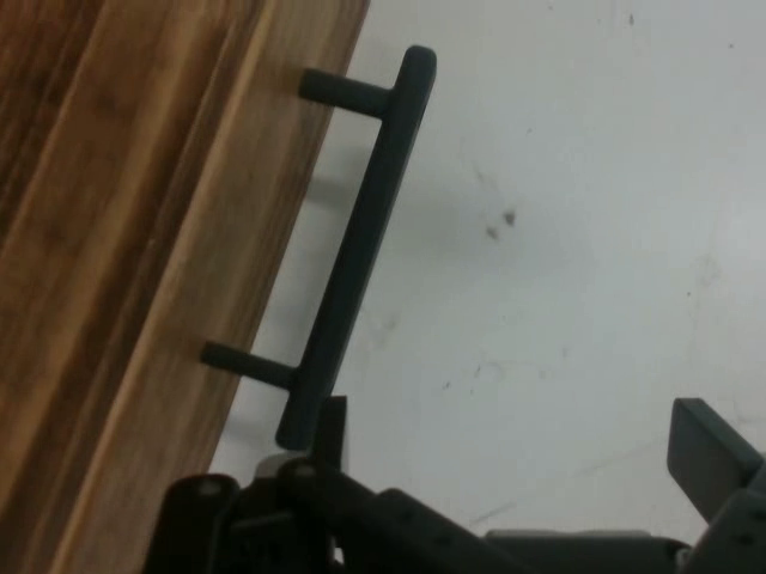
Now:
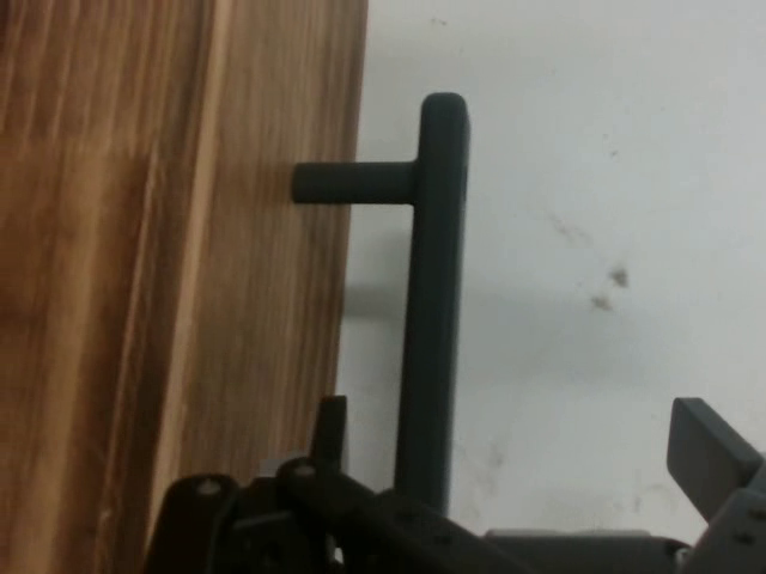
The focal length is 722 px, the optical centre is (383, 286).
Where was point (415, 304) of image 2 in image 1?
[369, 185]
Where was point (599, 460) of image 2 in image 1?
[461, 339]
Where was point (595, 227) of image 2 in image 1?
[503, 179]
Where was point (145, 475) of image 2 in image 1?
[177, 232]
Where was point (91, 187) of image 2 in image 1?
[183, 37]
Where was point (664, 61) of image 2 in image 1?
[583, 74]
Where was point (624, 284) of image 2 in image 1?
[511, 224]
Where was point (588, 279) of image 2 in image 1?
[488, 214]
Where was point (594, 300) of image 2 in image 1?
[487, 229]
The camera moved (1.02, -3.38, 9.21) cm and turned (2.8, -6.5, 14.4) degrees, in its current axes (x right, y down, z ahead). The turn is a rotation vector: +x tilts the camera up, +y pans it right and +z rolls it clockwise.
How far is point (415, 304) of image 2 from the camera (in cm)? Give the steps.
Match in image 1: (369, 185)
Lens distortion: small
Without the rotation = (369, 185) rotated by (-2.8, 6.5, -14.4) degrees = (430, 217)
Disparity in y = 217 - 304 = -87 px
Pixels from centre = 217 - 286 = -69 px
Depth = (focal length × move down - pixels from centre × move ahead) / disparity = (722 × (-3.38) - (-69) × 9.21) / (-87) = (-2440.36 - (-635.49)) / (-87) = -1804.87 / (-87) = 20.7 cm
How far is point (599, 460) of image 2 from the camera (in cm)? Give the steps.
Match in image 1: (461, 339)
Lens distortion: small
Without the rotation = (461, 339) rotated by (-2.8, 6.5, -14.4) degrees = (560, 344)
Disparity in y = 344 - 460 = -116 px
Pixels from centre = 344 - 286 = 58 px
Depth = (focal length × move down - pixels from centre × move ahead) / disparity = (722 × (-3.38) - 58 × 9.21) / (-116) = (-2440.36 - 534.18) / (-116) = -2974.54 / (-116) = 25.6 cm
